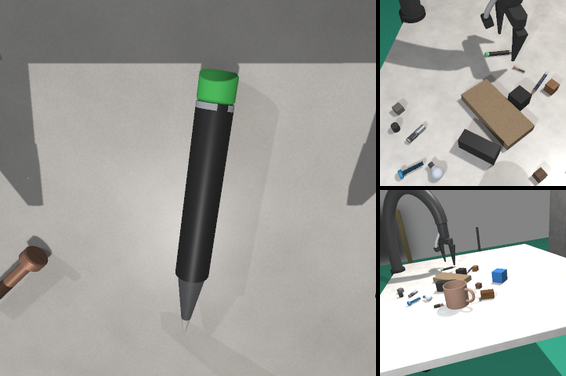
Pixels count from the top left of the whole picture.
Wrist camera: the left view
- the bolt @ <27, 263> z distance from camera: 12.5 cm
- the marker @ <203, 183> depth value: 10.9 cm
- straight-line distance the marker @ <203, 183> to the surface at <209, 35>: 4.8 cm
- the surface at <336, 206> distance to camera: 12.1 cm
